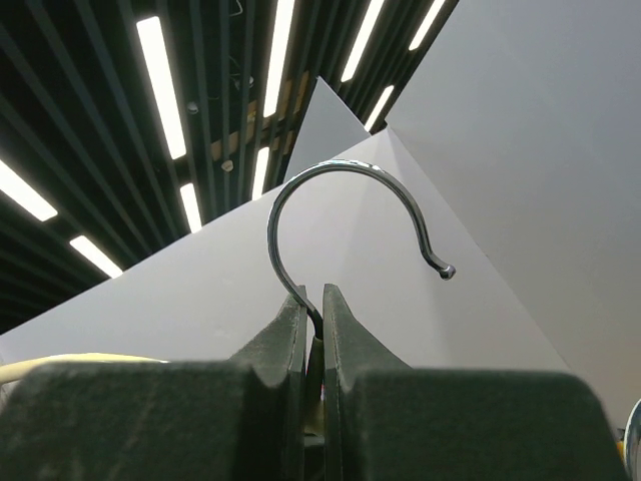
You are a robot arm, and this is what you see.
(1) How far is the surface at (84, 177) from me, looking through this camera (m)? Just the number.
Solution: 2.464
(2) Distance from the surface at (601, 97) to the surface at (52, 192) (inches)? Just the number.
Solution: 107.7
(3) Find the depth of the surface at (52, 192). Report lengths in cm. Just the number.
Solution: 238.3
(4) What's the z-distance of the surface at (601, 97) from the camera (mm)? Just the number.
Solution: 631
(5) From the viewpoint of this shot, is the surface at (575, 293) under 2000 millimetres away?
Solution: yes
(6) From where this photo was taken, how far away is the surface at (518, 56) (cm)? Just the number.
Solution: 70.9
